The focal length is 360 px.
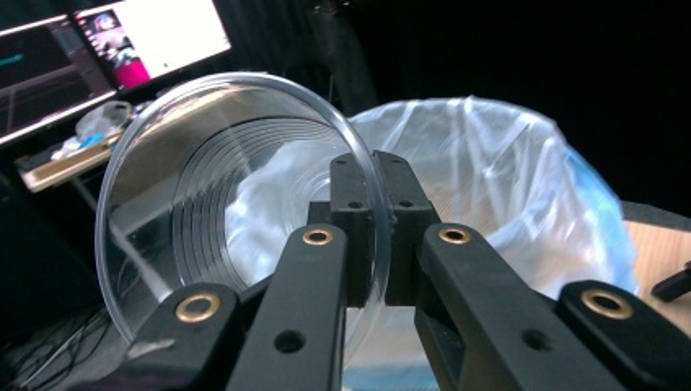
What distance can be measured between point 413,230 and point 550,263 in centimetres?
13.3

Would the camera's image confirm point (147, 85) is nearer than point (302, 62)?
Yes

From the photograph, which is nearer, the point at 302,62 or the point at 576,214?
the point at 576,214

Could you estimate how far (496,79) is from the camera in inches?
46.04

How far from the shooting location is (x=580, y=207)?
21.4 centimetres

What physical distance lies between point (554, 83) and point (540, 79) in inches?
1.75

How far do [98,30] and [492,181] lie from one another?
193.8 cm

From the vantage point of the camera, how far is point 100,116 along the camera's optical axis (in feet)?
4.47

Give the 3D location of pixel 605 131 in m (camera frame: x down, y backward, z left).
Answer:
(-0.192, -1.037, -0.768)

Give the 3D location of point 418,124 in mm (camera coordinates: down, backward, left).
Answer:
(-71, -353, -72)

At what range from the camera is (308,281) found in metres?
0.07

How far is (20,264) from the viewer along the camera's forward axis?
4.537 ft

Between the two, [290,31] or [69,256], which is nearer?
[69,256]

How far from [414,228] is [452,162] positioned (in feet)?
0.93

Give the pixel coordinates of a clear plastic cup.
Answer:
(220, 202)

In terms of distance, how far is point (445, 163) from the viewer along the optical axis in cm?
36.1

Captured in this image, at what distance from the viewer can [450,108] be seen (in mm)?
330

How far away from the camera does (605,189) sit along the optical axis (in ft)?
0.84
